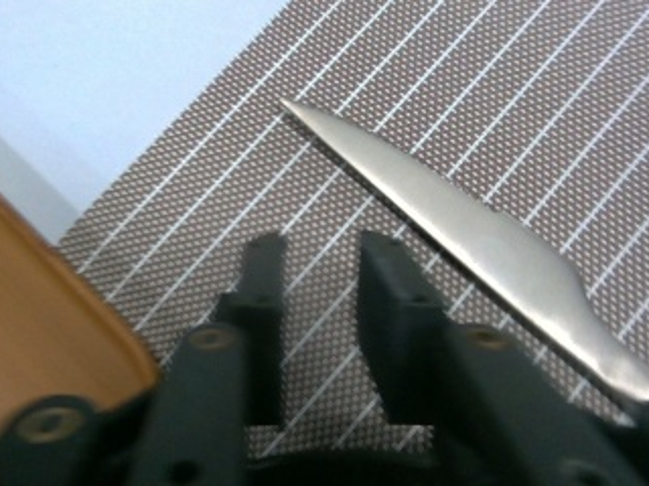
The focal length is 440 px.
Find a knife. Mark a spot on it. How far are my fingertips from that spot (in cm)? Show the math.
Where the fingertips would meet: at (314, 268), depth ≈ 11.2 cm
Knife: at (508, 258), depth ≈ 12.3 cm
Forward = object depth - fingertip depth = 12.3 - 11.2 = 1.1 cm
Right of the fingertips ≈ 5.5 cm
Down from the fingertips ≈ -0.2 cm
Total distance = sqrt(forward^2 + right^2 + down^2) = sqrt(1.1^2 + 5.5^2 + (-0.2)^2) = 5.6 cm
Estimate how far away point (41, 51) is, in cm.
14.7
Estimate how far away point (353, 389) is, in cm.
12.2
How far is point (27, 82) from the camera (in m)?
0.145
